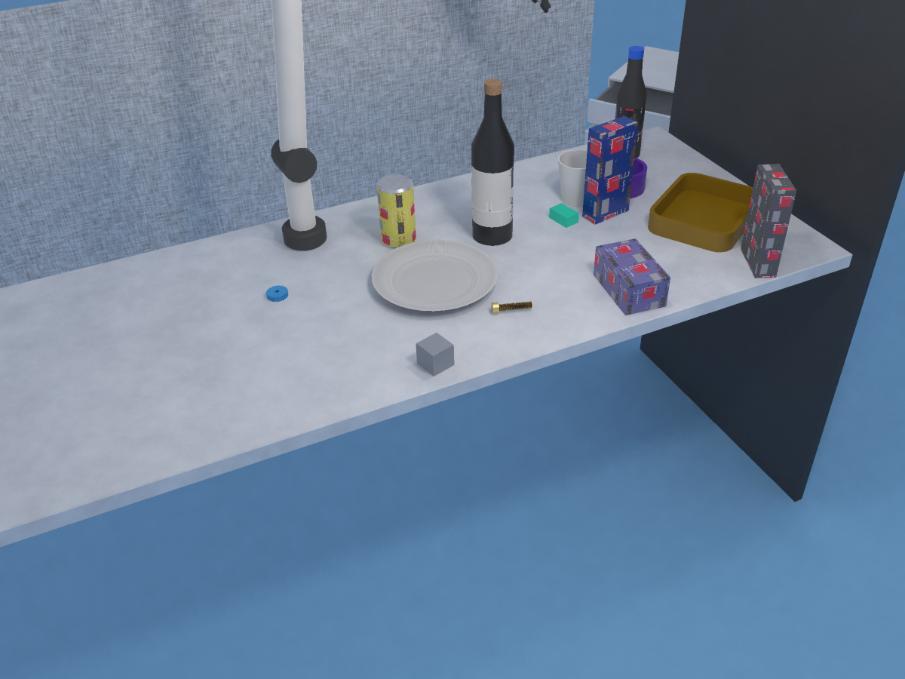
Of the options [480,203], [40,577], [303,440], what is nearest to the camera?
[303,440]

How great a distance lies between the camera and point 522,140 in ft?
7.658

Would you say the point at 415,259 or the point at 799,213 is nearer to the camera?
the point at 415,259

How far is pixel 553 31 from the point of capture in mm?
2194

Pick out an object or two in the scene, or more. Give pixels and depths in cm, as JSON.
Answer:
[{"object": "block", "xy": [563, 215], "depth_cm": 174.1}]

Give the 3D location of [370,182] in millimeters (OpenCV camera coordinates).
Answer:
(-198, -378, 2212)

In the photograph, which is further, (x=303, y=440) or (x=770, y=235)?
(x=770, y=235)

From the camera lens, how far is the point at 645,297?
4.964ft

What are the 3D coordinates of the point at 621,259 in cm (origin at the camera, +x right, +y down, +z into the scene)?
(28.6, -13.6, 154.7)

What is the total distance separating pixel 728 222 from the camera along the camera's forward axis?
1740 millimetres

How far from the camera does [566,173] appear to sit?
5.772 ft

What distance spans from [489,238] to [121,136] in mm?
811

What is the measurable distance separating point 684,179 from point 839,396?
0.876 m

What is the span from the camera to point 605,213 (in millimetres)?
1752

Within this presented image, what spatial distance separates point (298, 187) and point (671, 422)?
3.775 ft

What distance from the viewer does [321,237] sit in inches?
67.08

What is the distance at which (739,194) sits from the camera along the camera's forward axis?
1.790 m

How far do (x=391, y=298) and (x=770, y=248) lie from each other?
0.650 m
